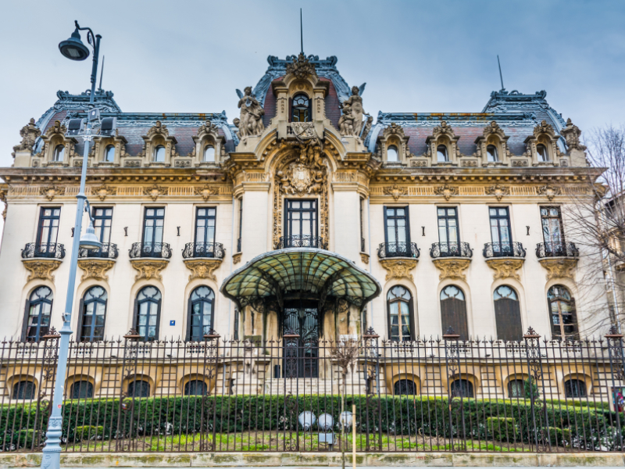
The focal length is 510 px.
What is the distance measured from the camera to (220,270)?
2569 cm

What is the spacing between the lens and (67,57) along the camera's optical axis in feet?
42.1

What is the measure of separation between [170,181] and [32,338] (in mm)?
10101

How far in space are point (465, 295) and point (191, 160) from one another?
1588 cm

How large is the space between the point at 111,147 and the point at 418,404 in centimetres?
2093

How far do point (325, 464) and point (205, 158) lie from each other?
19275mm

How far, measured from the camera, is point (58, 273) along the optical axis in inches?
1002

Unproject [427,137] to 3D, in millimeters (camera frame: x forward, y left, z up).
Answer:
(28354, -6368, 5383)

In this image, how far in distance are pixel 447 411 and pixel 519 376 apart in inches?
384

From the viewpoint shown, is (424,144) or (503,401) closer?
(503,401)

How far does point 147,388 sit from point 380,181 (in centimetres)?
1531

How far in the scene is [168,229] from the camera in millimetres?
26384

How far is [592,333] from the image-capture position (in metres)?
24.0

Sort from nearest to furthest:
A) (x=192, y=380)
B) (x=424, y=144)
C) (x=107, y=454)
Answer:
(x=107, y=454) < (x=192, y=380) < (x=424, y=144)

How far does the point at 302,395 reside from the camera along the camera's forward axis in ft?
50.0

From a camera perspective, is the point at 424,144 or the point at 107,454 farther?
the point at 424,144

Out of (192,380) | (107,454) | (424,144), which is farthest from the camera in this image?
(424,144)

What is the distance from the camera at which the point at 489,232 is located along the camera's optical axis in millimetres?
26736

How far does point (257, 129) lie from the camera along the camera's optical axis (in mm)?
25985

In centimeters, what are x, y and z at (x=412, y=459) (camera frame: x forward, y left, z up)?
(1203, -236, -528)

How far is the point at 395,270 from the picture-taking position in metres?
25.8

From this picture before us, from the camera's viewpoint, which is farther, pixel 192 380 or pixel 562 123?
pixel 562 123

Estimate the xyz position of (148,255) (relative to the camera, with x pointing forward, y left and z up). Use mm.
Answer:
(25738, 8377, -1093)
